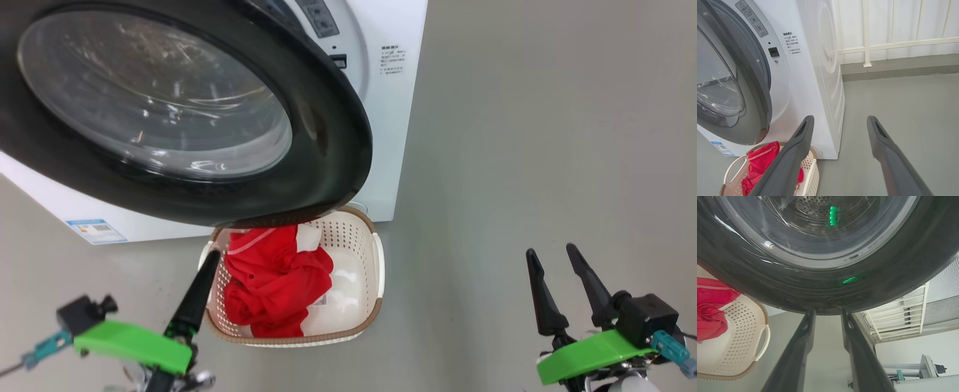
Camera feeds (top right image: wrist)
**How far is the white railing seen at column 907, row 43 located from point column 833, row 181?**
1139 millimeters

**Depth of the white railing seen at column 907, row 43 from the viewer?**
1056 millimeters

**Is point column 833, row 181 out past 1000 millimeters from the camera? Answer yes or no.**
no

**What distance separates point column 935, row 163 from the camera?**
474 millimeters

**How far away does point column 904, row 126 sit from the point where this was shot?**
659 millimeters

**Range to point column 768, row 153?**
488 millimeters

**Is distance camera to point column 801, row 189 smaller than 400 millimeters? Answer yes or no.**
no

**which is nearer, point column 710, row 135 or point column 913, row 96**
point column 710, row 135

